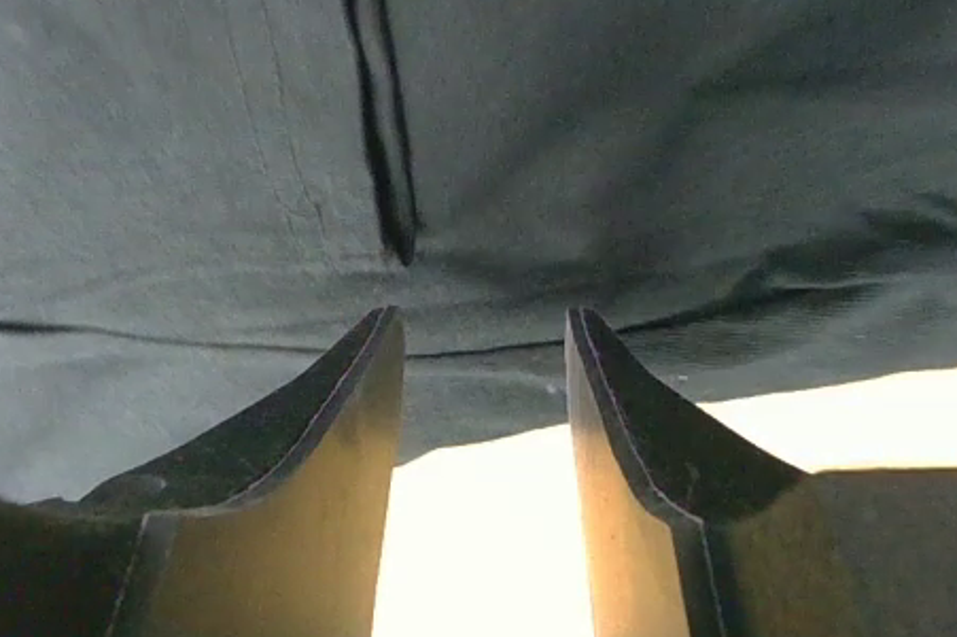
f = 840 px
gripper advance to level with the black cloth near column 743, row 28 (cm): 2
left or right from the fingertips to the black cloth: right
